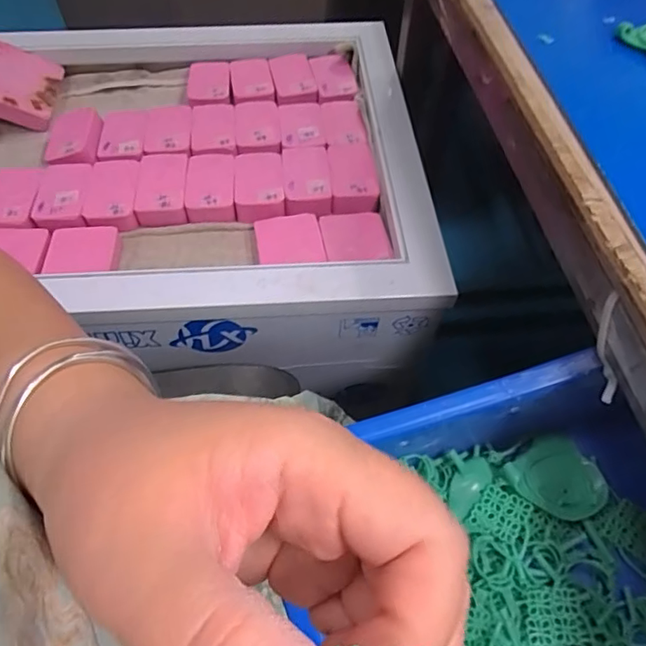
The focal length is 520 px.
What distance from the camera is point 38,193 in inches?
18.42

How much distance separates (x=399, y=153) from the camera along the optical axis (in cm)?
48.5

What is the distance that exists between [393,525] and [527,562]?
223 millimetres

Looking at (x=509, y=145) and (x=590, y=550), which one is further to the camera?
(x=509, y=145)

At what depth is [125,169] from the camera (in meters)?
0.486

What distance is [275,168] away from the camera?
496mm

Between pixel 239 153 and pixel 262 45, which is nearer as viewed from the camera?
pixel 239 153

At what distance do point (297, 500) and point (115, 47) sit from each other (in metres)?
0.634

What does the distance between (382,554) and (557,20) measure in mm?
353

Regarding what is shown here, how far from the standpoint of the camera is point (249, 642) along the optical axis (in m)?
0.091

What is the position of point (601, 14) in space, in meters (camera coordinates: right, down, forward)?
(0.180, -0.201, 0.331)

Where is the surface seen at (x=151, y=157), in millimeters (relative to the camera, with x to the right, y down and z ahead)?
(-170, -165, 496)

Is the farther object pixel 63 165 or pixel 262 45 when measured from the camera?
pixel 262 45

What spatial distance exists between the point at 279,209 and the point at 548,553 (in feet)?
1.095

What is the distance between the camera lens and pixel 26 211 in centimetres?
45.7

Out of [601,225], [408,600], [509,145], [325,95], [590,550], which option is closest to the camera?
[408,600]

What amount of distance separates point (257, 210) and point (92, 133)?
7.65 inches

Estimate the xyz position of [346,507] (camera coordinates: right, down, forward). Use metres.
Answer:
(0.005, 0.039, 0.114)

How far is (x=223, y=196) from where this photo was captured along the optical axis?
47.3 cm

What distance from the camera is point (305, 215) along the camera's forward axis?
47.9cm

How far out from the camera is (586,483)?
30.7 cm

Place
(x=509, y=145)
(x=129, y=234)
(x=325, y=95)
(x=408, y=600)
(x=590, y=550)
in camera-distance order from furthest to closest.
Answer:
(x=325, y=95), (x=129, y=234), (x=509, y=145), (x=590, y=550), (x=408, y=600)

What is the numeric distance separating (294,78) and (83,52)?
25.1 centimetres
